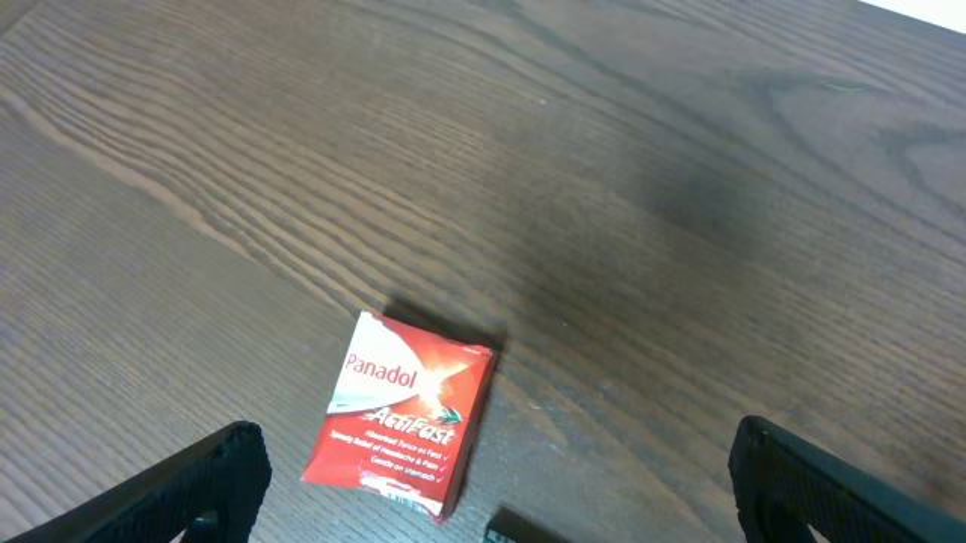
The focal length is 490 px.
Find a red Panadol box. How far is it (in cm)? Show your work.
Location: (397, 432)
Edge pixels: (377, 492), (426, 331)
Size in the image = √((426 − 377)² + (492 − 331)²) = 168 px
Actual size ≈ 7.7 cm
Distance = focal length × actual size / size in the image = 490 × 7.7 / 168 = 22.5 cm
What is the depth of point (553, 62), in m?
0.33
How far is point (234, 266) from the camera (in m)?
0.30
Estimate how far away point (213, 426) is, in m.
0.27
